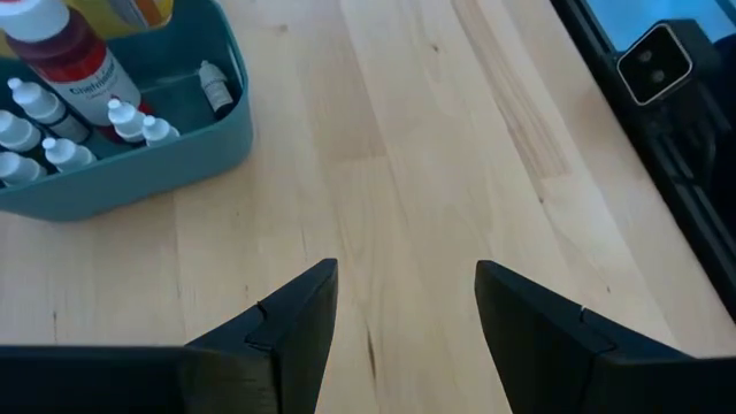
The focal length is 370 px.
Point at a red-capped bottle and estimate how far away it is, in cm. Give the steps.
Location: (54, 41)
Edges: (48, 83), (96, 35)
Apparent span = sqrt((96 - 48)^2 + (83 - 35)^2) = 68 px
Real span: about 3.3 cm
Depth = focal length * real span / apparent span = 370 * 3.3 / 68 = 18.0 cm
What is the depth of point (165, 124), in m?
0.20
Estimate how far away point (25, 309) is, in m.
0.20
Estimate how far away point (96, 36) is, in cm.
19.0
